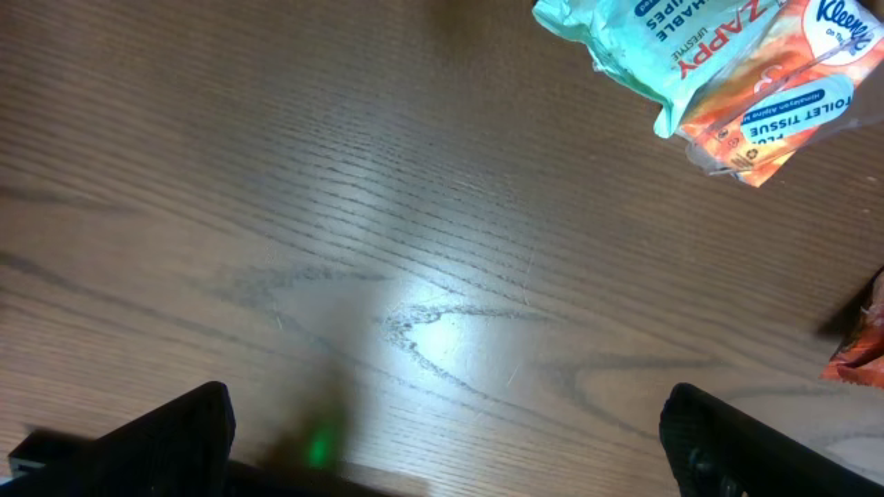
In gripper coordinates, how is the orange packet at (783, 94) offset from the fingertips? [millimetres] 141 millimetres right, 49 millimetres up, 124 millimetres forward
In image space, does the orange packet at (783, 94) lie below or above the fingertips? above
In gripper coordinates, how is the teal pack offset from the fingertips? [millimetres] 83 millimetres right, 68 millimetres up, 119 millimetres forward
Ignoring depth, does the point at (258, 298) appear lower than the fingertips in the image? no
